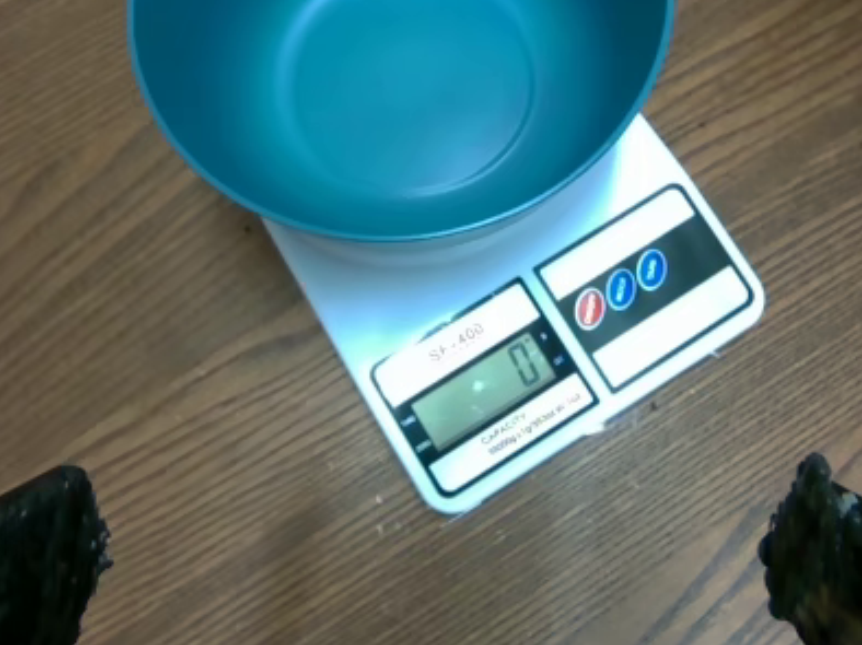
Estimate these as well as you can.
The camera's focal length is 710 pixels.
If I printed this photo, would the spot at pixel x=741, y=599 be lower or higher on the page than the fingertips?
In the photo, the spot at pixel x=741, y=599 appears lower than the fingertips.
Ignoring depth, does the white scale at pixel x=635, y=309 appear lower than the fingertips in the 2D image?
Nope.
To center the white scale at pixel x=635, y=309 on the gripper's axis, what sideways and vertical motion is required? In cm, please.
In the tool frame, pointing the fingers straight at the white scale at pixel x=635, y=309 calls for a shift of 7.1 cm to the right and 6.5 cm down.
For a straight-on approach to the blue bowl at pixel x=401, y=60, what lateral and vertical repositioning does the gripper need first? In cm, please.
Shift 1.9 cm to the left and 1.9 cm up.
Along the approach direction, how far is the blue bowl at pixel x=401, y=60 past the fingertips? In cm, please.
Around 21.5 cm to go.
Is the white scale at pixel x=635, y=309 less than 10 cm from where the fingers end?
Nope.
